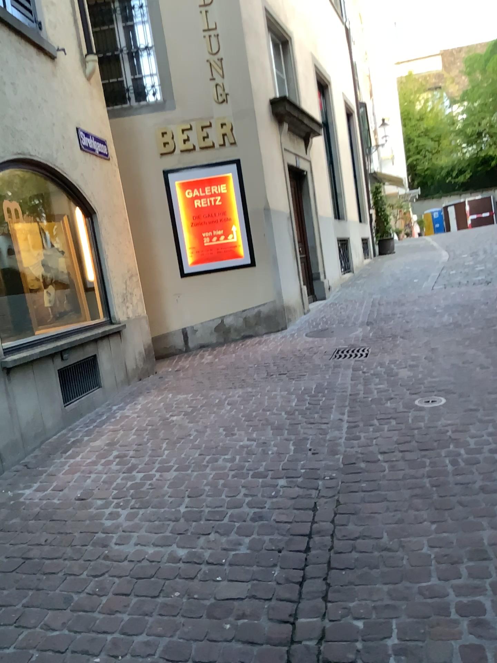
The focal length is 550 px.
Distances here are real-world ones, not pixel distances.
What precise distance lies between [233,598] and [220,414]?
2.21 m

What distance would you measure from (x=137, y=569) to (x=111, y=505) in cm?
65

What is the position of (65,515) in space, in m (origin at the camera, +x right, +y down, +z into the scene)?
(-0.94, 0.98, 2.84)

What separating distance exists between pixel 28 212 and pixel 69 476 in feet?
7.09

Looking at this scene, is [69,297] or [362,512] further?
[69,297]

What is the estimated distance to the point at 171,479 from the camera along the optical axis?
314cm

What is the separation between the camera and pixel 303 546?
92.2 inches

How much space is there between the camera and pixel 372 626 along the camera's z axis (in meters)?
1.83

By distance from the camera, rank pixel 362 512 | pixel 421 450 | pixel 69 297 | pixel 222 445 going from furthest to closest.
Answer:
pixel 69 297
pixel 222 445
pixel 421 450
pixel 362 512

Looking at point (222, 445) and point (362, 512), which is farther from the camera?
point (222, 445)

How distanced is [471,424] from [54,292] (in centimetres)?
332

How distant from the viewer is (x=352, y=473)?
9.69ft

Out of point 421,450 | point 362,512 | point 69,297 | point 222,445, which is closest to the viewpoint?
point 362,512

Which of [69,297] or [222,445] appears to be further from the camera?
[69,297]

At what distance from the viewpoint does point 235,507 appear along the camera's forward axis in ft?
8.95

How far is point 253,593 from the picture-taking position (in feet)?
6.82

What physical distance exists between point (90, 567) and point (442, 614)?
1414mm

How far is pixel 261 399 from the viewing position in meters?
4.53

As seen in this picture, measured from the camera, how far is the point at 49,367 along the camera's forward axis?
4211 millimetres

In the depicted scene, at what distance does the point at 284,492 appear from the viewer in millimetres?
2838

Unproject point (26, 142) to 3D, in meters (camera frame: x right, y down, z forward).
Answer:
(-1.73, -1.42, 4.32)

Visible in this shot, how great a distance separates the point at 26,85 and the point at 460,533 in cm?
432

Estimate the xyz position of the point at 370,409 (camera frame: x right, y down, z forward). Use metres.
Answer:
(0.87, 0.60, 3.94)
